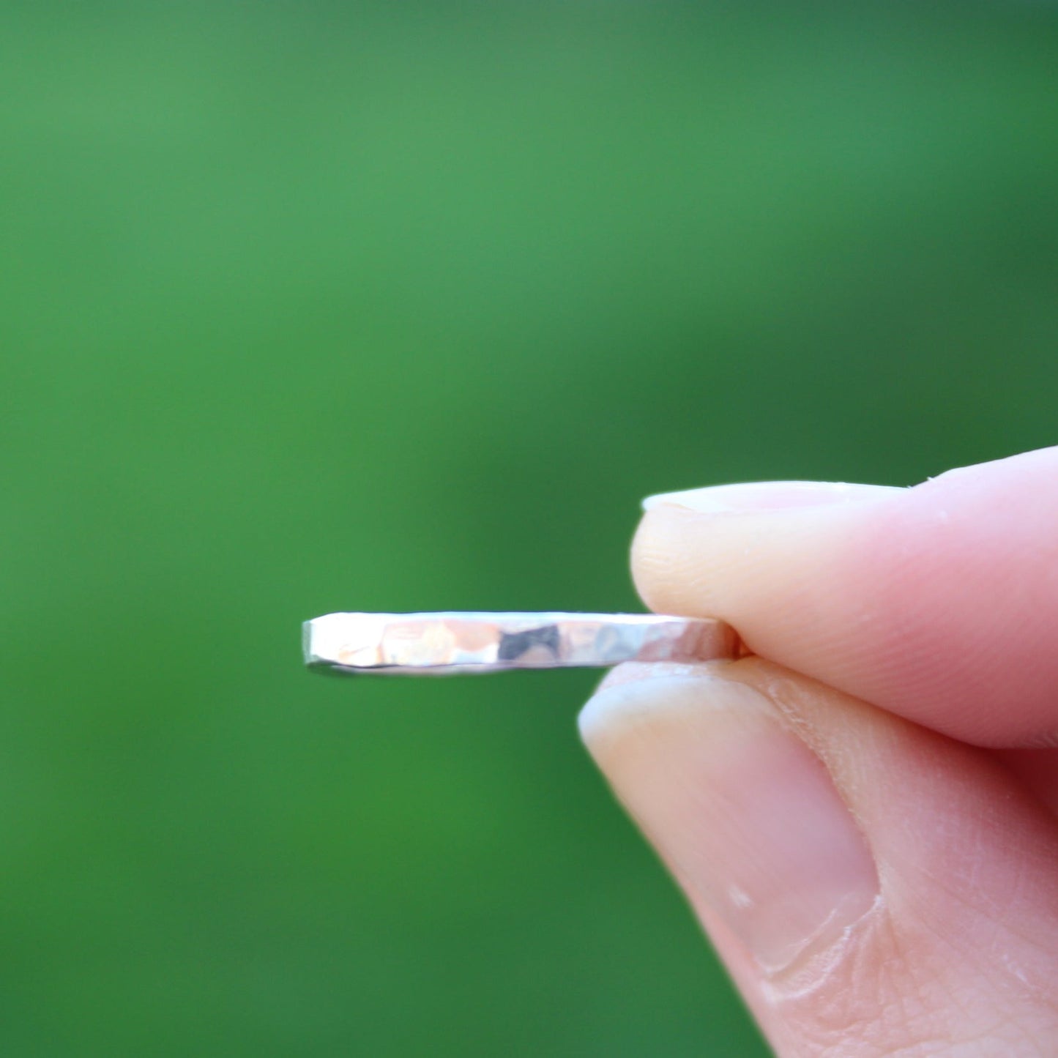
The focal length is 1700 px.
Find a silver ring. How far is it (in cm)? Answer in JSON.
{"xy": [507, 641], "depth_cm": 7.9}
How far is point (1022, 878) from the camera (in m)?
0.09
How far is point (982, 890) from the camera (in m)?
0.09
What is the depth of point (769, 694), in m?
0.09
